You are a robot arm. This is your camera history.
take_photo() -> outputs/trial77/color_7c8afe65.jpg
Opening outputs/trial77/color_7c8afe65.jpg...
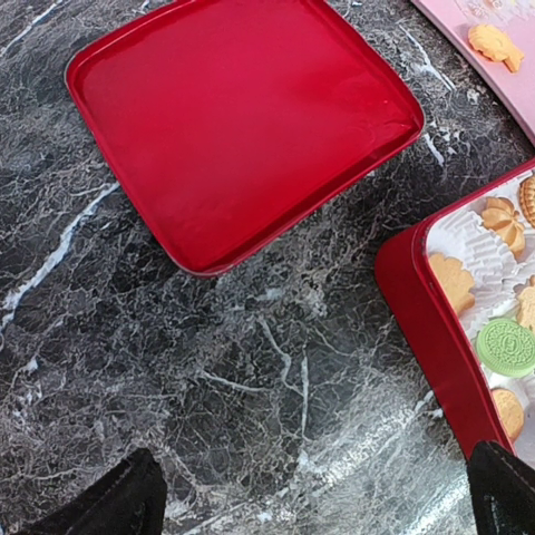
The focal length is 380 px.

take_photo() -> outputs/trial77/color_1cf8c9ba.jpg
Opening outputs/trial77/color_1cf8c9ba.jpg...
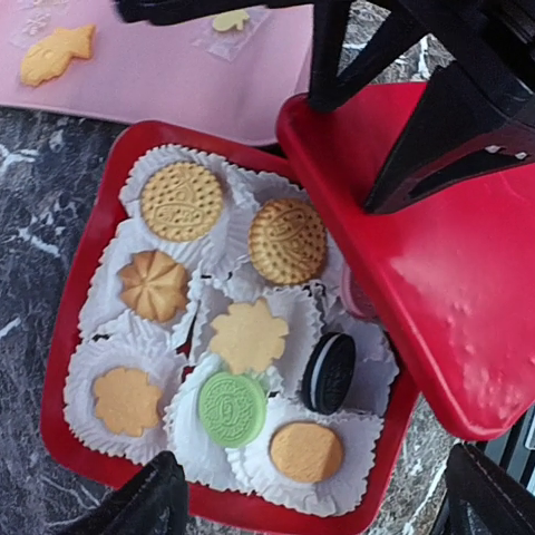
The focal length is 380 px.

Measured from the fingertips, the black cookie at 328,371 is 3.7 inches away.
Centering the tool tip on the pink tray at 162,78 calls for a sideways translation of 4.0 inches to the left.
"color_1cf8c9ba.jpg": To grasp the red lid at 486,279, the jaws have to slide right.
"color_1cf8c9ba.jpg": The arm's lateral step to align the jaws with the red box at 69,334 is 5.2 inches to the left.
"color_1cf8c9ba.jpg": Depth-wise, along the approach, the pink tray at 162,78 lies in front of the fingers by 7.4 inches.
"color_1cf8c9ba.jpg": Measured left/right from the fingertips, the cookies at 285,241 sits 0.6 inches to the left.
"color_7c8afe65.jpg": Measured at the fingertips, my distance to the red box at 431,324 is 4.5 inches.
